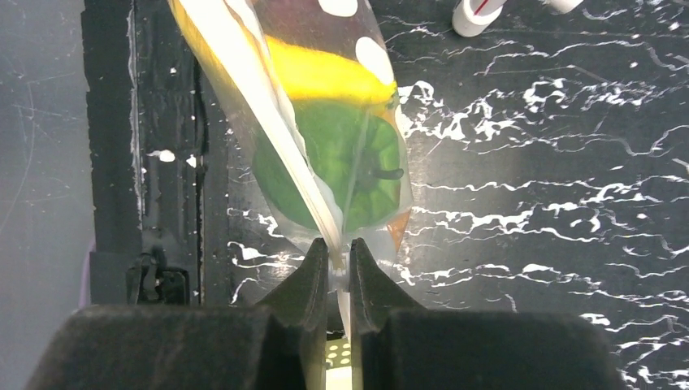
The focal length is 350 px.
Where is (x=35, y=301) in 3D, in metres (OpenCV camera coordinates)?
(-0.368, 0.123, 0.414)

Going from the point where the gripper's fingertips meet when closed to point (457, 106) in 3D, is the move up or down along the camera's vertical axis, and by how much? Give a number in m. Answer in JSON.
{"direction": "up", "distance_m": 0.114}

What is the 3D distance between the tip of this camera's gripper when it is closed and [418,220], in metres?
0.245

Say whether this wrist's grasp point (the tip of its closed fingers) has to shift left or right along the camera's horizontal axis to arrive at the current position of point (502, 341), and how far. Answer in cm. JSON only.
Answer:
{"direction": "right", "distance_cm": 1.6}

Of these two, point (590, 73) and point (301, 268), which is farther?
point (590, 73)

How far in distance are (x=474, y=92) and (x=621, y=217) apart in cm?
20.7

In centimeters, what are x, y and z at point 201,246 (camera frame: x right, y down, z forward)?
(-16.4, 5.5, 40.1)

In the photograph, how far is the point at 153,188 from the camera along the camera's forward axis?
390mm

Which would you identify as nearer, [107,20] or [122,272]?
[107,20]

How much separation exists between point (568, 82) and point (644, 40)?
0.080 metres

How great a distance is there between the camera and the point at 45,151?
0.387 meters

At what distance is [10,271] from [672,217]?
742mm

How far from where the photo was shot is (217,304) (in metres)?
0.409

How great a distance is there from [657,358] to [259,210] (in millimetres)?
473

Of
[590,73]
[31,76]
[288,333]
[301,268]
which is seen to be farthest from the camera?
[31,76]

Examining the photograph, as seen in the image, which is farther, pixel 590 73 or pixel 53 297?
pixel 53 297

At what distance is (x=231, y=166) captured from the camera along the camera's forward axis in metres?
0.382

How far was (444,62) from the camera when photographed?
0.356 m

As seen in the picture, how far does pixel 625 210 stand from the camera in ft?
1.209

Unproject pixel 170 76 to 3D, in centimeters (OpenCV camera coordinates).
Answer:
(-18.6, -13.0, 37.2)

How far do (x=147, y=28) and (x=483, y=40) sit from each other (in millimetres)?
346

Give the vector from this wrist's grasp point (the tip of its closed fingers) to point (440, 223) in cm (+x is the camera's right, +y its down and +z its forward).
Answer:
(10.5, 0.7, 23.0)

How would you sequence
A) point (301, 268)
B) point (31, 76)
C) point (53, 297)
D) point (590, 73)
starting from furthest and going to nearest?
point (53, 297), point (31, 76), point (590, 73), point (301, 268)

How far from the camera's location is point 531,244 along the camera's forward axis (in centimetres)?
37.8

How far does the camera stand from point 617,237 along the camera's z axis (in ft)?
1.223

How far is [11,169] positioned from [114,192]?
0.393 feet

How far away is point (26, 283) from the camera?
1.349ft
